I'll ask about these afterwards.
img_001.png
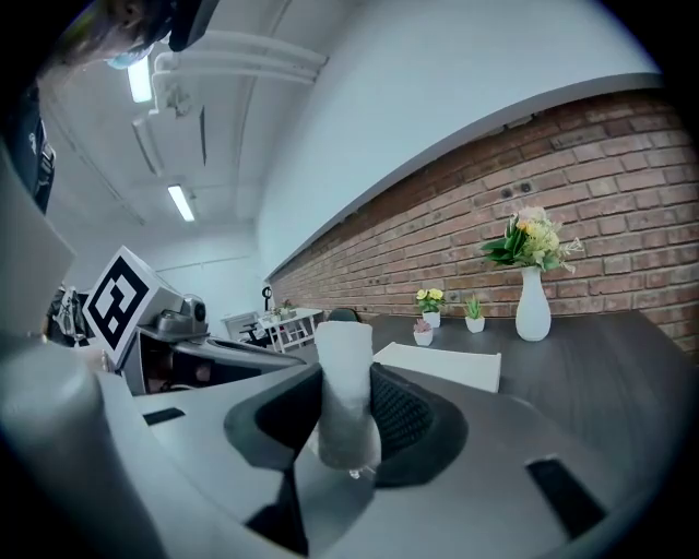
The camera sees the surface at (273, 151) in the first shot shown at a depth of 1.77 m.
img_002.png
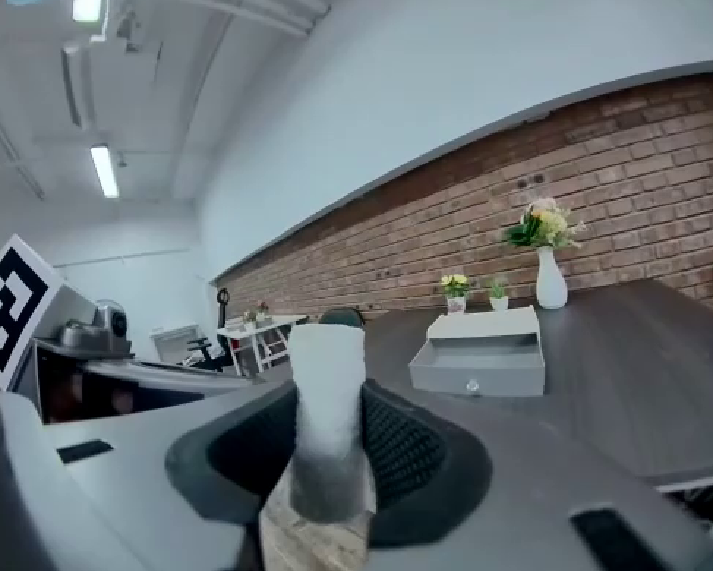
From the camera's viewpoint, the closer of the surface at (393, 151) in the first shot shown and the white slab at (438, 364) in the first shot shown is the white slab at (438, 364) in the first shot shown.
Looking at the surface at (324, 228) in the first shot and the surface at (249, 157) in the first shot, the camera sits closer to the surface at (324, 228) in the first shot.
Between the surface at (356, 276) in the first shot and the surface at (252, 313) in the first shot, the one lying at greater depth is the surface at (252, 313) in the first shot.
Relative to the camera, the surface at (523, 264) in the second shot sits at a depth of 0.78 m.
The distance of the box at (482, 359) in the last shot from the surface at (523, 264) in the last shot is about 0.56 m.
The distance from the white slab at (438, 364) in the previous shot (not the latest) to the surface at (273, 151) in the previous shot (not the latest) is 2.71 m.
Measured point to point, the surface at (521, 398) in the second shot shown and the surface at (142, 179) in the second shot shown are 4.15 m apart.
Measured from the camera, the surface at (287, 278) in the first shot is 2.43 m away.
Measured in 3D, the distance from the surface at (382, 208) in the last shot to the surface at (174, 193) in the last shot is 3.71 m.
